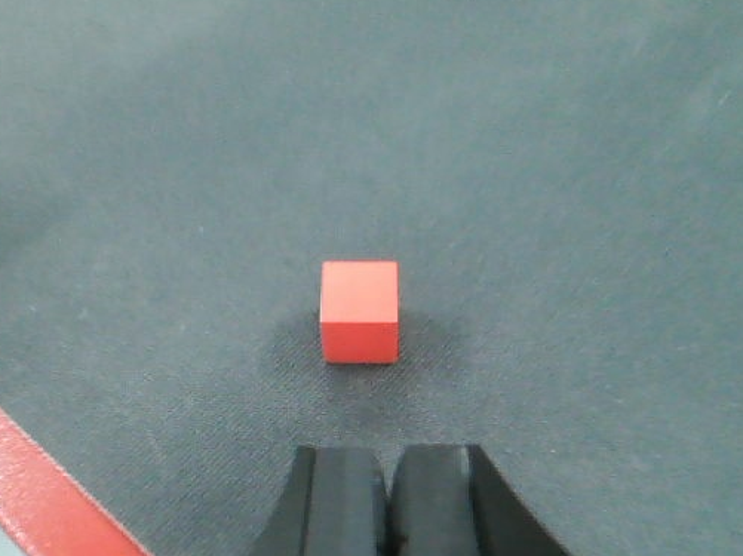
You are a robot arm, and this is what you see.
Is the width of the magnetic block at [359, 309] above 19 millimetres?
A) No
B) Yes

B) Yes

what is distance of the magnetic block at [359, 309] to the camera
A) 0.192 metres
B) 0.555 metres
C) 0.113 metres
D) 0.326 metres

D) 0.326 metres

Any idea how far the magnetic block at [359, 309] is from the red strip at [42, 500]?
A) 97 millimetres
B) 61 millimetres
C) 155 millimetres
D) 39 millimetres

C) 155 millimetres

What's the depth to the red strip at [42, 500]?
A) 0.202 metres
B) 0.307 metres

B) 0.307 metres

